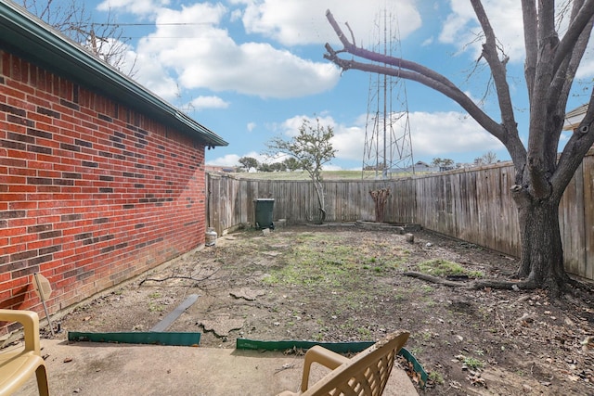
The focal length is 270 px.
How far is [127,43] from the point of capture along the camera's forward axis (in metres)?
8.15

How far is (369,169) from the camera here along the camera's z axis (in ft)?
49.6

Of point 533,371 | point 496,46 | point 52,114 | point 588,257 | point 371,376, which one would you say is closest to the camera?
point 371,376

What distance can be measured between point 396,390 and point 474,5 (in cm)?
513

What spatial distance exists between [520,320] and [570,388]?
987 mm

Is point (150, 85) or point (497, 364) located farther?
point (150, 85)

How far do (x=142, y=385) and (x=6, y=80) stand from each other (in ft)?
8.61

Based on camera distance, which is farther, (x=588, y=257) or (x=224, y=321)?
(x=588, y=257)

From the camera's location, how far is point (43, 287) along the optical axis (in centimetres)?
242

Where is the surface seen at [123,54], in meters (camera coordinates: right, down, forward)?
(-5.51, -4.58, 8.75)

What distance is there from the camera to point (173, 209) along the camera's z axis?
497cm

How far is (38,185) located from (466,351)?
406cm

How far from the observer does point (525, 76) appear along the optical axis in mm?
4176

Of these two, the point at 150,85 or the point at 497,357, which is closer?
the point at 497,357

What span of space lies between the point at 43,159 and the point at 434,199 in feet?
29.2

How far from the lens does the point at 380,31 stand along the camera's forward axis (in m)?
9.88

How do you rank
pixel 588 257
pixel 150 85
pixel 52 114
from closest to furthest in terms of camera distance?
1. pixel 52 114
2. pixel 588 257
3. pixel 150 85

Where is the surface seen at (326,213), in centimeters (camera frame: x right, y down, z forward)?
(124, 67, 1168)

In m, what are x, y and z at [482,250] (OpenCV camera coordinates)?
(4.05, 1.16, 6.00)

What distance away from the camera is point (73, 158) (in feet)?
9.58

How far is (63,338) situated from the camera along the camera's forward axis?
2402 mm

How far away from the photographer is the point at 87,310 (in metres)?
2.96

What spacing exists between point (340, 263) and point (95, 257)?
3.70 metres
